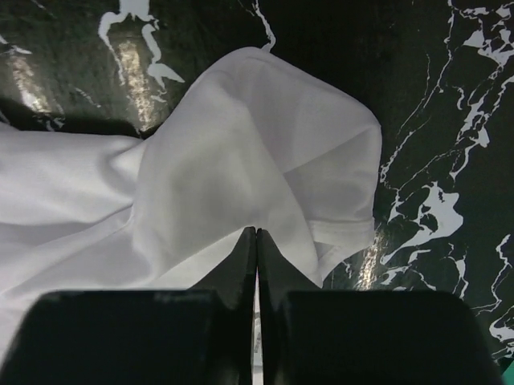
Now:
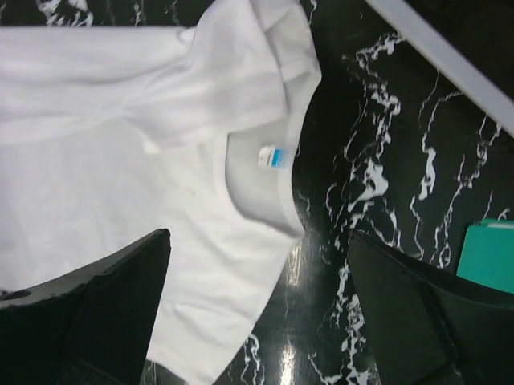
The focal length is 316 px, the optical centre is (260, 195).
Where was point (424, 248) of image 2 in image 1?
[503, 297]
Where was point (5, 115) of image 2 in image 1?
out of view
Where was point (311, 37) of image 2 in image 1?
out of view
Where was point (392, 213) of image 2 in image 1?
[460, 260]
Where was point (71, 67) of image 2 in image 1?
out of view
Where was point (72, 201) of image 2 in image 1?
out of view
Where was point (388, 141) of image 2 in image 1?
[482, 145]
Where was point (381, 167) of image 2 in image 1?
[455, 194]
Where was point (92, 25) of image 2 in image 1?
out of view
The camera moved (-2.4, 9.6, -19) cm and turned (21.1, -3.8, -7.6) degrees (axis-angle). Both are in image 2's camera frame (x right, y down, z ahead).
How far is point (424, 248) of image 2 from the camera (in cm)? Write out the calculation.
Match in image 1: (503, 297)
Lens distortion: small
With the camera's turn undone = (503, 297) rotated by (-21.1, 3.8, 7.6) degrees = (579, 512)
Parallax in y = 512 − 248 = 264 px
Pixels from centre = 512 − 195 = 317 px
Depth = (focal length × move down − pixels from centre × move ahead) ÷ parallax = (316 × 9.6 − 317 × (-19)) ÷ 264 = (3033.6 − (-6023)) ÷ 264 = 9056.6 ÷ 264 = 34.3 cm
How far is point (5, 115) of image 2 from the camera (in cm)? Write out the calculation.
Match in image 1: out of view, so can't triangulate
Depth ≈ 35.8 cm
